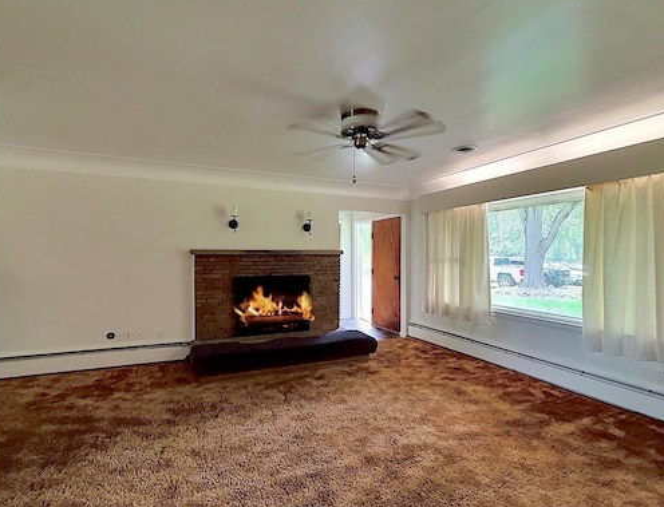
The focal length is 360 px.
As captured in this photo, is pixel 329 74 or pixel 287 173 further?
pixel 287 173

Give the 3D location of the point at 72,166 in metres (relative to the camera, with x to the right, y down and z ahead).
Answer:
(-3.02, -1.01, 4.18)

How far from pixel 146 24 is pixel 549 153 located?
3.90m

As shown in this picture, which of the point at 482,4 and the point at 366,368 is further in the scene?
the point at 366,368

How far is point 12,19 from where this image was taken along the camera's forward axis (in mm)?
1682

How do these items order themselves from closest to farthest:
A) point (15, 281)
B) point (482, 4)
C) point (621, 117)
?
1. point (482, 4)
2. point (621, 117)
3. point (15, 281)

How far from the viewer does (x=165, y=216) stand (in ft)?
15.3

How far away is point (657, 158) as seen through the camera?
3.05 m

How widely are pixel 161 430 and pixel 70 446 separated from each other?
59cm

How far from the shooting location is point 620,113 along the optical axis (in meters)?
2.91

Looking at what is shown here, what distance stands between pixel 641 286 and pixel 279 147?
354 cm

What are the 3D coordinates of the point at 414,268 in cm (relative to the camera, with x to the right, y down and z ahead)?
(139, 26, 621)

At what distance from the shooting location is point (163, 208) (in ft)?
15.2

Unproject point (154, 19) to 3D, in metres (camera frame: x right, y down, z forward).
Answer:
(-0.83, -1.09, 1.69)

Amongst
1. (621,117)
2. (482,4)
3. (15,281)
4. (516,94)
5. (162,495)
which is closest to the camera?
(482,4)

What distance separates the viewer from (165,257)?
15.3 ft

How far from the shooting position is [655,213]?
3.09m

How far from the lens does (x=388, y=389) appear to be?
373cm

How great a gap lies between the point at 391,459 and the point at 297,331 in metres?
3.11

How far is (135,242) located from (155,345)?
1.34 metres

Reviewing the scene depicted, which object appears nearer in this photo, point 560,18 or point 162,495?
point 560,18

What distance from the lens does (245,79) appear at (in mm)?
2270

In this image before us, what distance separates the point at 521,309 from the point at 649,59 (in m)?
3.13
